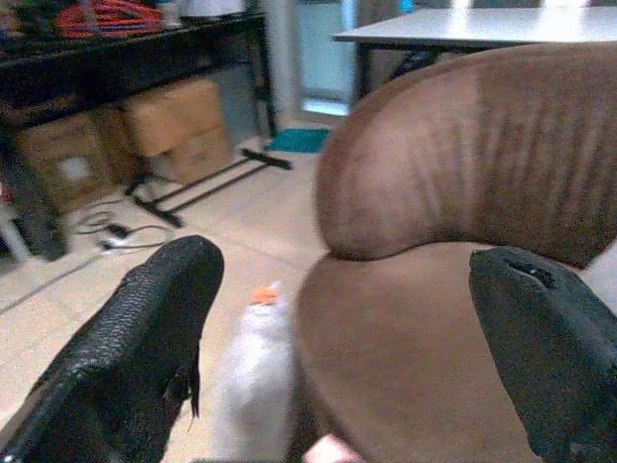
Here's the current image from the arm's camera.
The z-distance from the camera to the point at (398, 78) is 0.812 m.
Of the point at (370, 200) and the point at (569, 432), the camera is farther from the point at (370, 200).
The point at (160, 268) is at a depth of 0.079 m.
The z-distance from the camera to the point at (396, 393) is 0.544 m.
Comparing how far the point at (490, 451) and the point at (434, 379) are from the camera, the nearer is the point at (490, 451).
